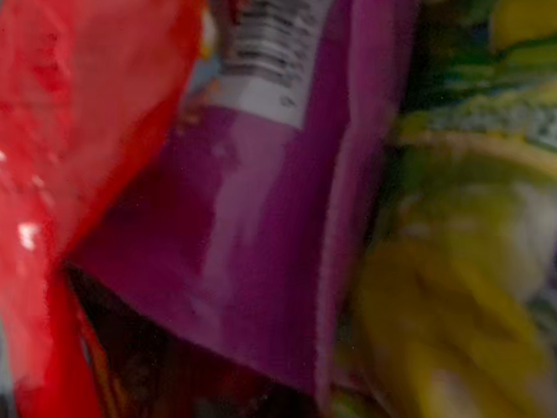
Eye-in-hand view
Q1. Depth estimate for the spot at pixel (x=343, y=25), please. (in millimeters) Number only.
A1. 102

Q2. Give me the depth of the spot at pixel (x=268, y=253). (in millimeters) Number only.
A2. 97

Q3. depth check: the spot at pixel (x=5, y=37) vs the spot at pixel (x=543, y=377), which is farther
A3. spot at pixel (x=543, y=377)

Q4. Checking: how far is the spot at pixel (x=351, y=0) from the spot at pixel (x=543, y=377) (millimeters)? Number only.
A4. 57

